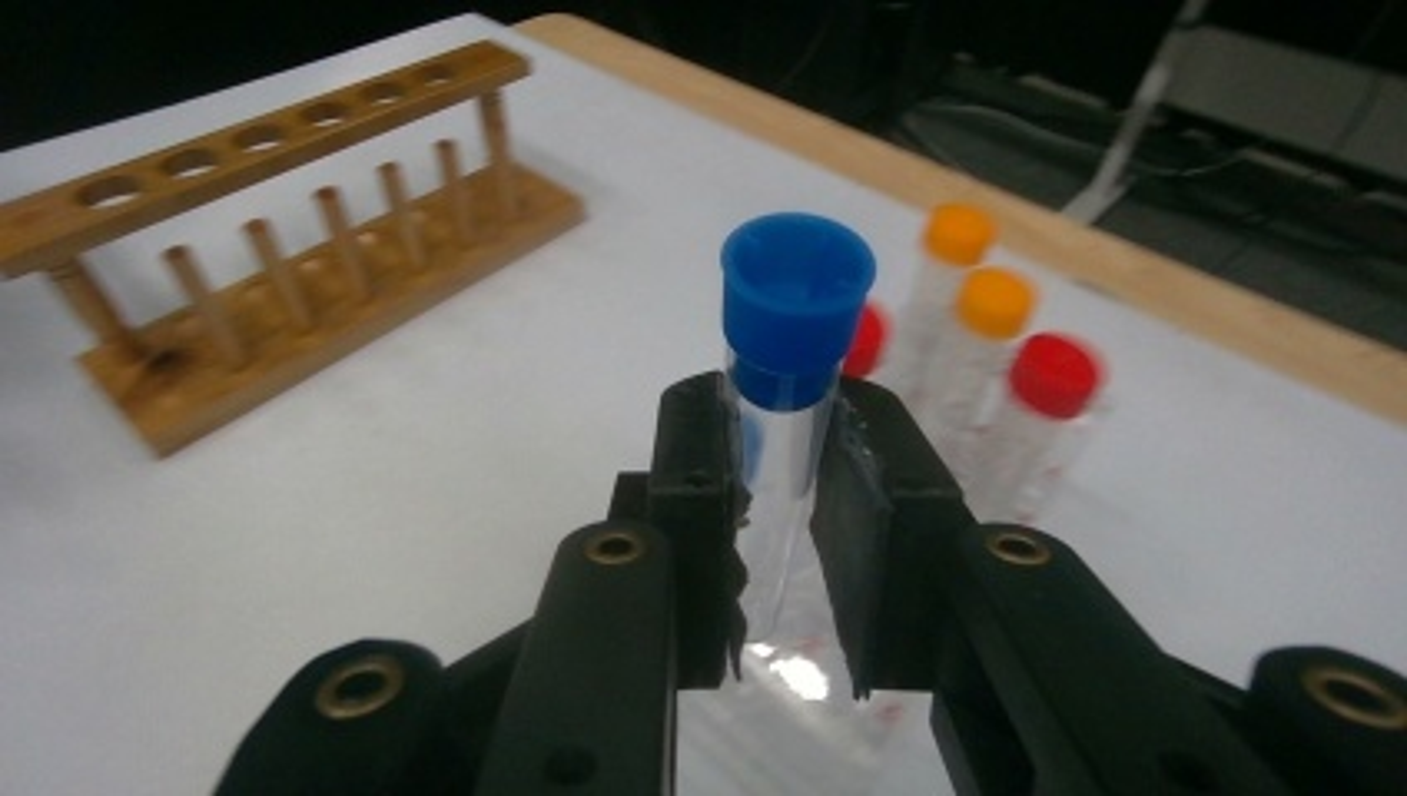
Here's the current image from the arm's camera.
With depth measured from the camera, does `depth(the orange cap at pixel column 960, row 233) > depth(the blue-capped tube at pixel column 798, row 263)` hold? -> Yes
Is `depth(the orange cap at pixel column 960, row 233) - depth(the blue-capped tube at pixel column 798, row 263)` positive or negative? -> Positive
